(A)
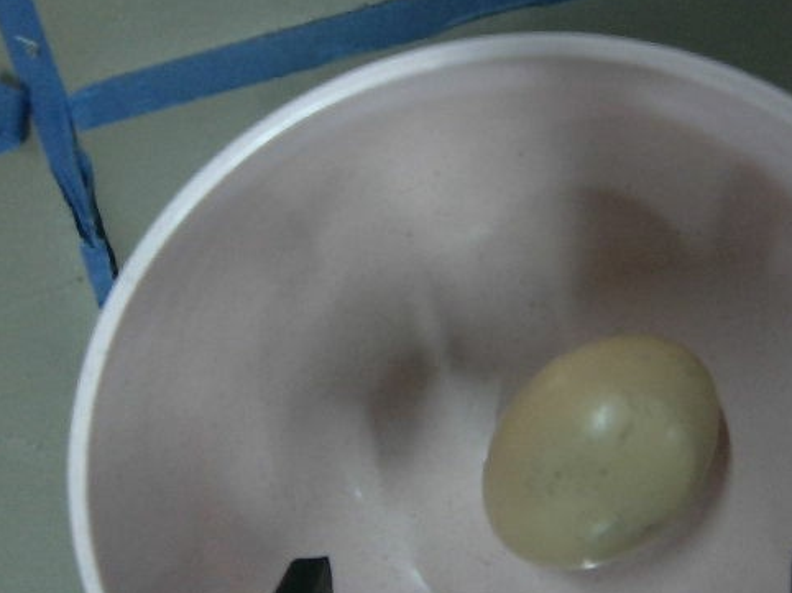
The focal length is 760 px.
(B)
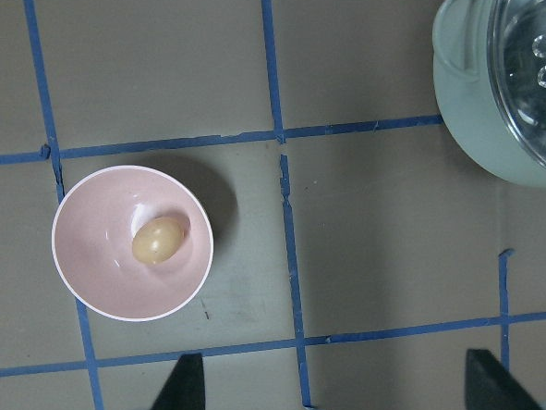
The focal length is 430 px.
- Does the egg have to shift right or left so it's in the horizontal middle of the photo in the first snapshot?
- left
